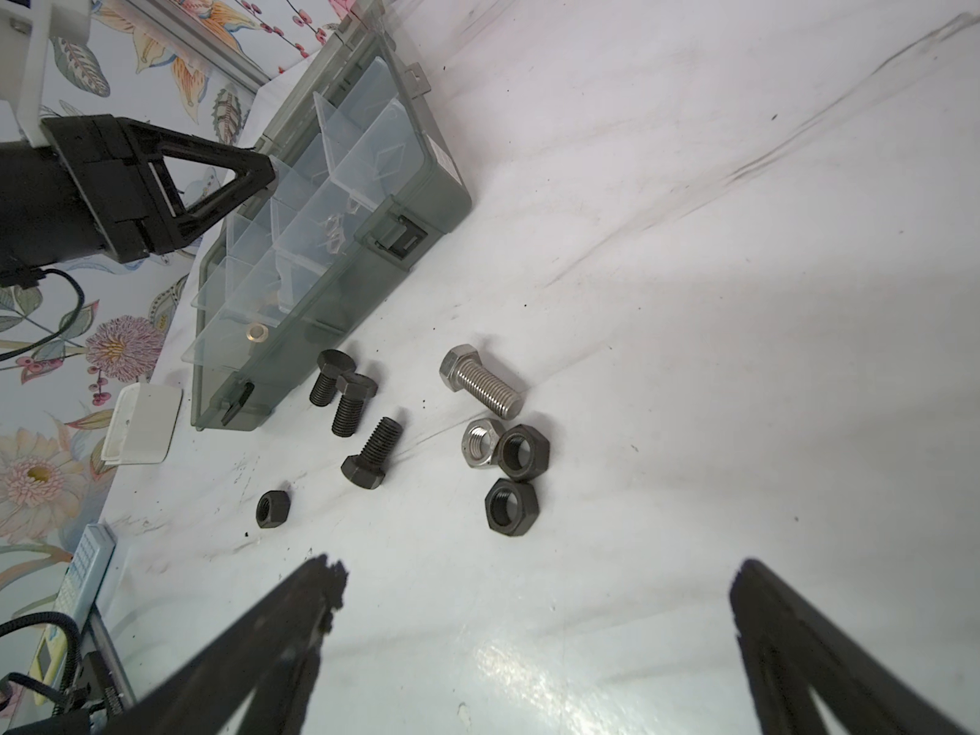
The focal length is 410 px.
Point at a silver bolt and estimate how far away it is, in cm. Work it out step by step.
Position in the image: (479, 381)
Opposite edges: (447, 353), (510, 418)
Span in pixels = sqrt((510 - 447)**2 + (418 - 353)**2) = 91 px
True span ~ 5.1 cm
Depth = focal length * true span / span in pixels = 410 * 5.1 / 91 = 23.0 cm
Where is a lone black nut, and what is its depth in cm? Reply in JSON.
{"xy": [273, 509], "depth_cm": 31.2}
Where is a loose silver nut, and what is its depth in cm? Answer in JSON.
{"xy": [479, 443], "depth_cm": 23.1}
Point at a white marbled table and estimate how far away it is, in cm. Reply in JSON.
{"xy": [781, 317], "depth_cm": 16.7}
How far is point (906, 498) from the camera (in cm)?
13.4
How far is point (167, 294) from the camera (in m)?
0.651
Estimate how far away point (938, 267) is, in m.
0.144
